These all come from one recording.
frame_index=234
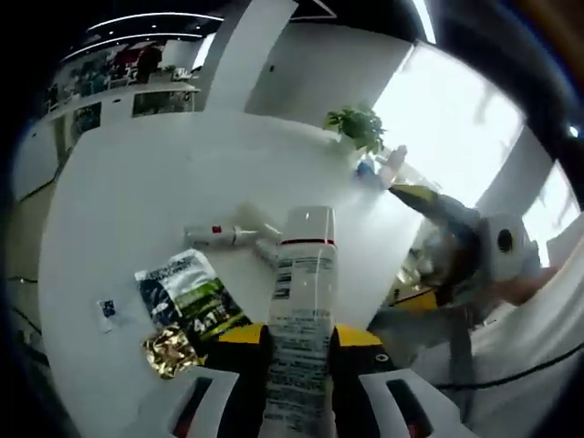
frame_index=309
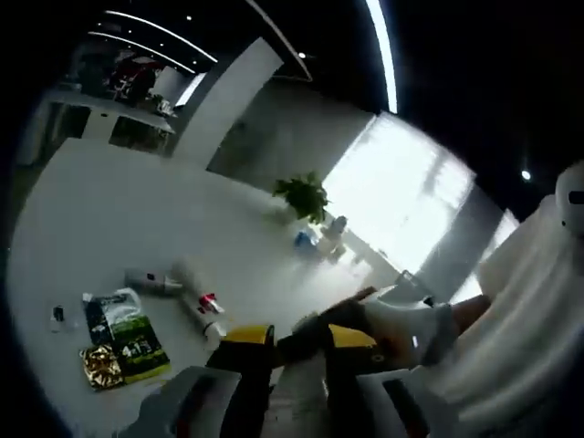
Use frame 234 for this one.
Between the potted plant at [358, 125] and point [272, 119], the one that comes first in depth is the potted plant at [358, 125].
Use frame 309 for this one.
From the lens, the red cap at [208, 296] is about 0.33 m away.
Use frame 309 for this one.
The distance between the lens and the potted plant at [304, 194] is 1.17 m.
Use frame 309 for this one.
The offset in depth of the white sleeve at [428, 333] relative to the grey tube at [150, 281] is -0.15 m.
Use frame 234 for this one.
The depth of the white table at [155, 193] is 0.31 m.
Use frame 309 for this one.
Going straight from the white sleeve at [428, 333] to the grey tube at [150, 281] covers 0.40 m.
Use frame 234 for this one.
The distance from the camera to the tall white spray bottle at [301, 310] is 0.10 m.
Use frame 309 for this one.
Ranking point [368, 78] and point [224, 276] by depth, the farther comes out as point [368, 78].
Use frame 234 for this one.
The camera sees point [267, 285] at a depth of 0.29 m.
